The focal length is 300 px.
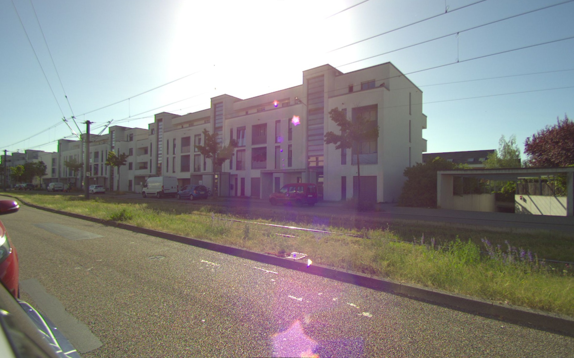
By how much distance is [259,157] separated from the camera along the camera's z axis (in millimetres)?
36720

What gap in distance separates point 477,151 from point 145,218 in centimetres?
7340

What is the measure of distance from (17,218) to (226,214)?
8986mm

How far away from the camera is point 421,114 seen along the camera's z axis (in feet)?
114

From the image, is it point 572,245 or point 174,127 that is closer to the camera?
point 572,245

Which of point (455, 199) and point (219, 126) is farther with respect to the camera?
point (219, 126)

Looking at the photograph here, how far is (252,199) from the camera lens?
31.1 m

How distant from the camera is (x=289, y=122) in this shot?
3233 cm

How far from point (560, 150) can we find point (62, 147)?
9804 cm

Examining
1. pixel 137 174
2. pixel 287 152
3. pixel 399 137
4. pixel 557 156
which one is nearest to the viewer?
pixel 557 156

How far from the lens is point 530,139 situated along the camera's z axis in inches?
1105

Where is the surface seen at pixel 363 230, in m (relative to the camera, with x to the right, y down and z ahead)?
(2.61, 1.65, 9.63)

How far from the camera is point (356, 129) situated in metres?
18.9

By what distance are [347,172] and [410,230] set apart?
57.9ft

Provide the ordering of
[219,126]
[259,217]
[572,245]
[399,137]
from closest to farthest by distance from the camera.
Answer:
1. [572,245]
2. [259,217]
3. [399,137]
4. [219,126]

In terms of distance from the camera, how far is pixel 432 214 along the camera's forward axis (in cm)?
1717

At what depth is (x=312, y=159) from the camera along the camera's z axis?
32052 millimetres

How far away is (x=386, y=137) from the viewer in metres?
26.1

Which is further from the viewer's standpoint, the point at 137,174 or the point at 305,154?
the point at 137,174

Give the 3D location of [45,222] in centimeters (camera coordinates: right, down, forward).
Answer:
(-910, 167, 1143)

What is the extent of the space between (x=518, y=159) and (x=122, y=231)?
57204 millimetres

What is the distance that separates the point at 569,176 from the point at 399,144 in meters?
13.9

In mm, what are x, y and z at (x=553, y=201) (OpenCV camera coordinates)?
(19868, 1706, 21860)
